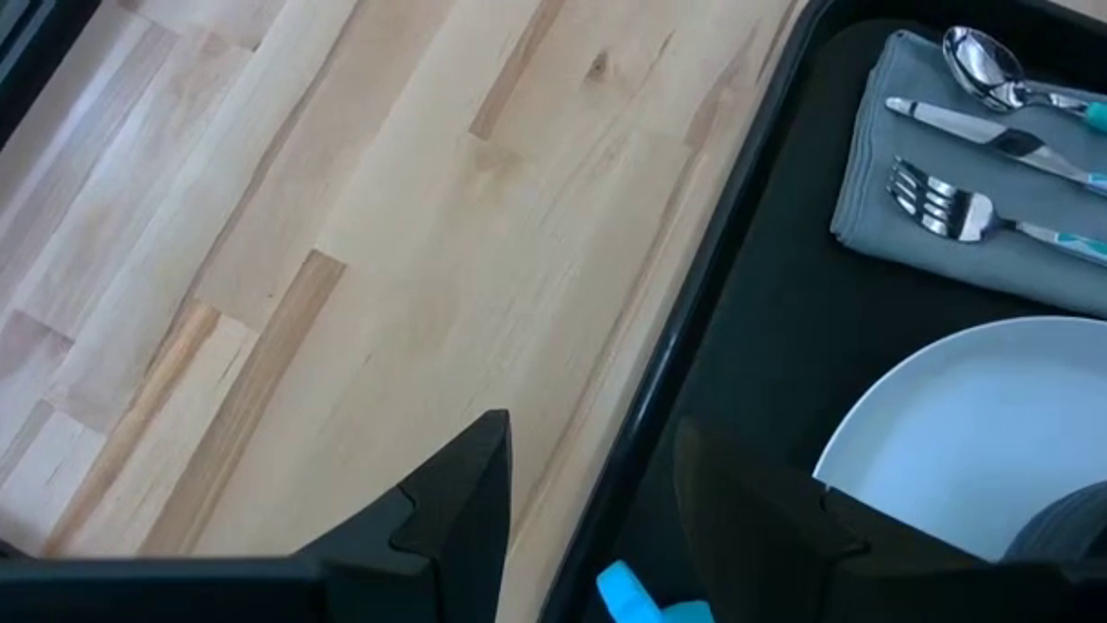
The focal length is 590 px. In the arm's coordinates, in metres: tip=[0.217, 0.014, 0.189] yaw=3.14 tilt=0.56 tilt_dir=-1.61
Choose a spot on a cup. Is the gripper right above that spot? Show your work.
Cup: at (656, 618)
Where the gripper would land: (552, 453)
Error right in the image ≈ 0.034 m
Error up in the image ≈ -0.060 m
Image right, in the arm's axes = (cos(yaw), sin(yaw)) = (cos(3.14), sin(3.14)) = (-1.000, 0.002)
Image up, in the arm's axes = (-sin(yaw), cos(yaw)) = (-0.002, -1.000)
Move = error right · image right + error up · image up = 0.034 · (-1.000, 0.002) + (-0.060) · (-0.002, -1.000) = (-0.034, 0.060) m
Target = tip + move = (0.217, 0.014) + (-0.034, 0.060) = (0.183, 0.074) m
Length of the move = √((-0.034)² + 0.060²) = 0.069 m
Lined up (within 0.02 m)? 0.069 ≥ 0.02, so no
